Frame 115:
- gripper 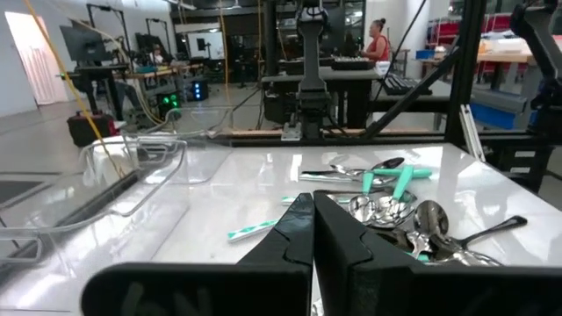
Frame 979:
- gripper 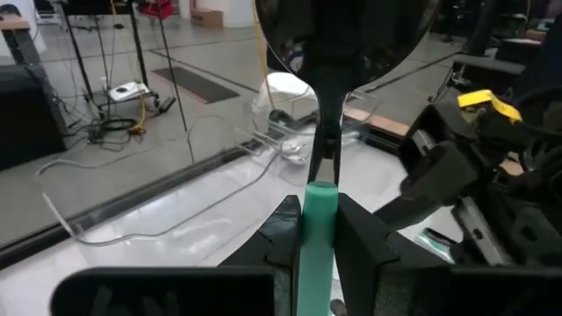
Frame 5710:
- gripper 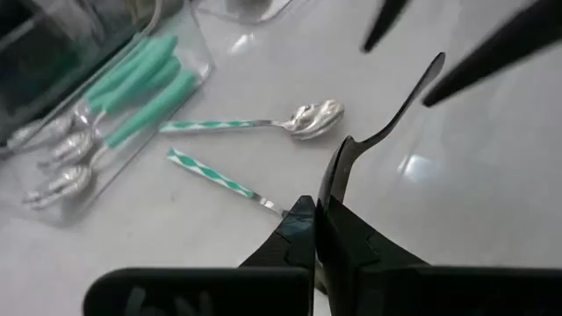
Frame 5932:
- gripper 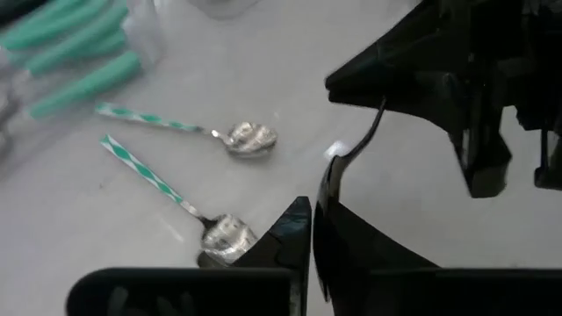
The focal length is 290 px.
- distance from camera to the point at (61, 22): 0.29 metres.
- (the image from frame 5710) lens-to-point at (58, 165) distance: 0.27 metres.
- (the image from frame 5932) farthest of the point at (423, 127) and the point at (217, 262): The point at (423, 127).
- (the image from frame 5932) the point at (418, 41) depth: 0.14 metres.
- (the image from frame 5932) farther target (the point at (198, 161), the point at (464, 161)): The point at (198, 161).
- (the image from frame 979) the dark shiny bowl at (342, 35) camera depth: 0.08 metres.
